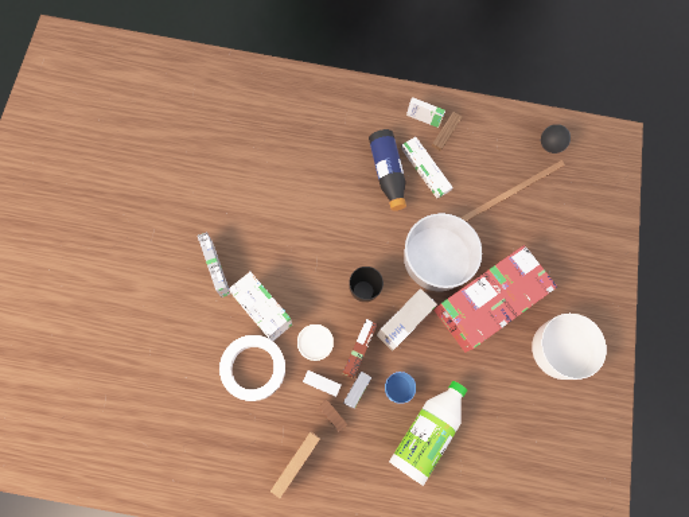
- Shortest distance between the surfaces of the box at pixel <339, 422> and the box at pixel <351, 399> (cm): 1.8 centimeters
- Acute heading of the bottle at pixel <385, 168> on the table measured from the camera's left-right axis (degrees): 78 degrees
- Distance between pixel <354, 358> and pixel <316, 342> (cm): 9.3 centimeters
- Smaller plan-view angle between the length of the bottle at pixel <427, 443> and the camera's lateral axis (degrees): 56 degrees
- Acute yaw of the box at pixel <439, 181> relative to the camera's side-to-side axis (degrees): 57 degrees
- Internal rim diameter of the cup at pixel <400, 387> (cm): 5.1 centimeters
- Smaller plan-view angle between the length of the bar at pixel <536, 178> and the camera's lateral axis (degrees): 31 degrees
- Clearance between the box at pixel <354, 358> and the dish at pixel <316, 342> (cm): 3.4 centimeters
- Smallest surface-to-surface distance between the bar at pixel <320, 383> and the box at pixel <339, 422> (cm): 1.1 centimeters
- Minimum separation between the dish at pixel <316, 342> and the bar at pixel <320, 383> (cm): 1.9 centimeters
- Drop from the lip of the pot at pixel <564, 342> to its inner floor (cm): 5.3 centimeters
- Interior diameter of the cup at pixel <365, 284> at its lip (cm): 5.8 centimeters
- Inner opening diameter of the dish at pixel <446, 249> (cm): 13.3 centimeters
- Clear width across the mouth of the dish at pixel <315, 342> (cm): 6.1 centimeters
